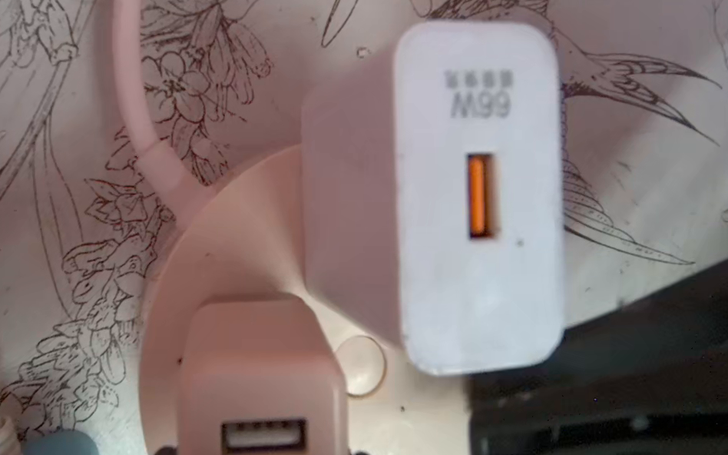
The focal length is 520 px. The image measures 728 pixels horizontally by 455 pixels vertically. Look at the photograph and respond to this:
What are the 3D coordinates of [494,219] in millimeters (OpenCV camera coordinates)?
(18, -1, 82)

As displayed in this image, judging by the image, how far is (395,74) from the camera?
76mm

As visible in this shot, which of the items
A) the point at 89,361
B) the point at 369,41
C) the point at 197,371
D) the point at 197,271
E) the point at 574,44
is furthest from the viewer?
the point at 574,44

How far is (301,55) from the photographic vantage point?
154 mm

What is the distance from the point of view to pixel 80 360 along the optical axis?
0.451 ft

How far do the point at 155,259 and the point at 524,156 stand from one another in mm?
106

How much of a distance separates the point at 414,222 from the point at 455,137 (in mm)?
13

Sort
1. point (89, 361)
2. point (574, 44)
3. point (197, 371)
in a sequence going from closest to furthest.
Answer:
point (197, 371)
point (89, 361)
point (574, 44)

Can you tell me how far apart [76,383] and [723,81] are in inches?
10.69

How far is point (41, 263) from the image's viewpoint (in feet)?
0.422

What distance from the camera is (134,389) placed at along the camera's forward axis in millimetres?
146

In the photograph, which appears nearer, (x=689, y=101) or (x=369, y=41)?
(x=369, y=41)

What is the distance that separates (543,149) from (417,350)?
1.33 inches

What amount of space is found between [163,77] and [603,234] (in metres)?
0.177

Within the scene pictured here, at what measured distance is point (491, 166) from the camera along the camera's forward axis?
8.1 cm

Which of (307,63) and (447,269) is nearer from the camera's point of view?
(447,269)

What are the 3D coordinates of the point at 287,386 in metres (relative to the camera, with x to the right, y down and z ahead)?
(-0.012, 0.022, 0.078)

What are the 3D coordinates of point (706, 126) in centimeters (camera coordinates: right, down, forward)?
(13.9, -4.1, 24.4)

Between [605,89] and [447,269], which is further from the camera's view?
[605,89]

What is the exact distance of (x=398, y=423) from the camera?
0.436ft

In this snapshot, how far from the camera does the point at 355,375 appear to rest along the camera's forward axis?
0.417 ft

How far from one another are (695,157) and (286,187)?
198 mm

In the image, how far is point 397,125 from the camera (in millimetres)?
76
